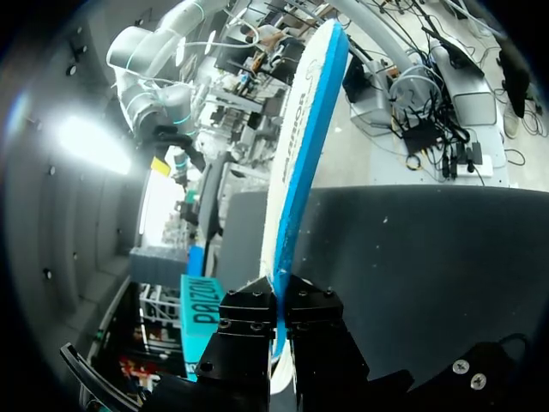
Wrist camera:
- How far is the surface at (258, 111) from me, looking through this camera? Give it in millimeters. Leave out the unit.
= 1965
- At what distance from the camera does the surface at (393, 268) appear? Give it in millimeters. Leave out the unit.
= 147
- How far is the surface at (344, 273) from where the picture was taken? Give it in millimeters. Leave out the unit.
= 199
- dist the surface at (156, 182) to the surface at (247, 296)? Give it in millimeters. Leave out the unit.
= 5338
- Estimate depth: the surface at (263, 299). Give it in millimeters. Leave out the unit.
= 81
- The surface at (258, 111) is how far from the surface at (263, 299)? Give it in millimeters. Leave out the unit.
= 2291
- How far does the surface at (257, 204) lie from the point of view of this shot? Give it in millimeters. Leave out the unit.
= 480
